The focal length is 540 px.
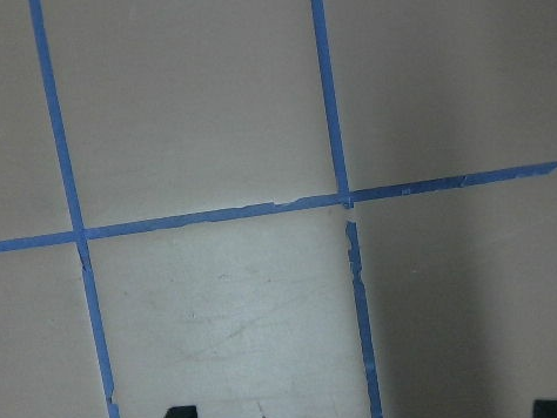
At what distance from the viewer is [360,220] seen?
480 mm

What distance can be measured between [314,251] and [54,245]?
0.236m

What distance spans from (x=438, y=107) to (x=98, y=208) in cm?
31.5

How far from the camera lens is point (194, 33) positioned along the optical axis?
1.574 ft

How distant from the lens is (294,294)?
0.492 meters

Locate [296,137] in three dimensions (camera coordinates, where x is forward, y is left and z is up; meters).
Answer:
(0.479, -0.016, 0.062)

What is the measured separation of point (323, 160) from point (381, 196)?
0.197ft

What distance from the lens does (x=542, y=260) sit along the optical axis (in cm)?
46.6

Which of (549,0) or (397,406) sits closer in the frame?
(549,0)

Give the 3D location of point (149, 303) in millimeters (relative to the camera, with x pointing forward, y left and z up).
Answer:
(507, 117, -87)

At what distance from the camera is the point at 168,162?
0.493 metres

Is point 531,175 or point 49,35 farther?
point 49,35

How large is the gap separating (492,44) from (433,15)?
0.057m

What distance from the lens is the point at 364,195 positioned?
0.478 m

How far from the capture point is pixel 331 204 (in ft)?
1.579

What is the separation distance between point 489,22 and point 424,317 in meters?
0.262

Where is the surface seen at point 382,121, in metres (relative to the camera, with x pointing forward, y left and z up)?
(0.470, -0.091, 0.076)

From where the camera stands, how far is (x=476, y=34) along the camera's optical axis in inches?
17.93

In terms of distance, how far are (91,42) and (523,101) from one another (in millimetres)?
378

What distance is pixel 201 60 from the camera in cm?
48.1

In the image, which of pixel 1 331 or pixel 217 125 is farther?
pixel 1 331
